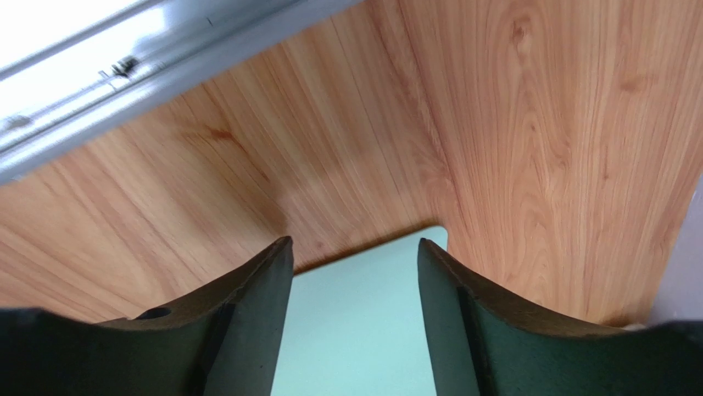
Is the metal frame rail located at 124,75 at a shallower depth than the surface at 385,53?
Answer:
Yep.
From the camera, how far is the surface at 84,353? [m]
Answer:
0.039 metres.
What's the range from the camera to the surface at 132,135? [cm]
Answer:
11.2 centimetres.
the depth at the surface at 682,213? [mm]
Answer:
290 millimetres.
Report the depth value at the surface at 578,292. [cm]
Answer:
30.1 centimetres.
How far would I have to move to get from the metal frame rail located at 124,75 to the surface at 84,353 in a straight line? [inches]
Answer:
3.6 inches.
